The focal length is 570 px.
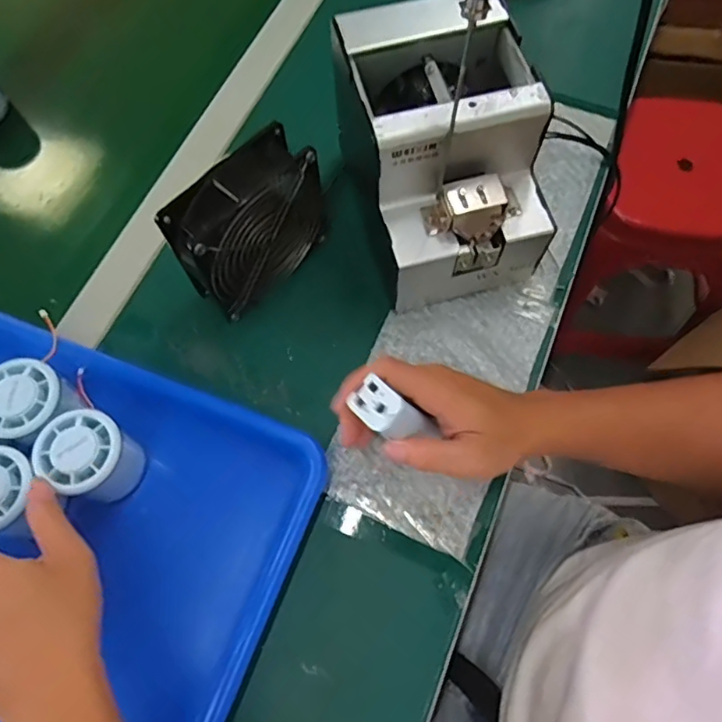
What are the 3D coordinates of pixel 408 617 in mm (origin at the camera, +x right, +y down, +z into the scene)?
(33, 178, 403)

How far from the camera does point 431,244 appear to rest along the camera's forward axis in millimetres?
419

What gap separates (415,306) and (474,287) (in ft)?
0.168

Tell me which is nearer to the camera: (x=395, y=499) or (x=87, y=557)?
(x=87, y=557)

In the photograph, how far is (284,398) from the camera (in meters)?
0.457

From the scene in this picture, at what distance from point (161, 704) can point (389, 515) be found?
200 mm

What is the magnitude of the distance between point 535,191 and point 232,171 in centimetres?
22.6

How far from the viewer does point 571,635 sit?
405 millimetres

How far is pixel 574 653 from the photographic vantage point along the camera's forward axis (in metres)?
0.380

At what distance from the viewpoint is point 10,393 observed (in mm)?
400

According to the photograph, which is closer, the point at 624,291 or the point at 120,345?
the point at 120,345

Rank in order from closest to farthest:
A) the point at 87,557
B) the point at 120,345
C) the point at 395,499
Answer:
the point at 87,557, the point at 395,499, the point at 120,345

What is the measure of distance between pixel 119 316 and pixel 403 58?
0.310 meters

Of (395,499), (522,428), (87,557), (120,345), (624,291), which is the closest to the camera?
(87,557)

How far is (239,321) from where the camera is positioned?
482mm

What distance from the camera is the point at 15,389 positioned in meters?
0.401

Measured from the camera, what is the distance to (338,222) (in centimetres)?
50.5

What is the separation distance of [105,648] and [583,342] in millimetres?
1053

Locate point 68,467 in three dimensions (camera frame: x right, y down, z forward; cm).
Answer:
(-19.3, 7.0, 38.1)

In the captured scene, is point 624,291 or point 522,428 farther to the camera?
point 624,291

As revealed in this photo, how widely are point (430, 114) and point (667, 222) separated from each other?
832 mm

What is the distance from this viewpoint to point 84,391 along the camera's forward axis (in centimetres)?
44.7

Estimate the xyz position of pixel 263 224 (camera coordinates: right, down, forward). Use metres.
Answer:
(-0.074, -0.104, 0.433)
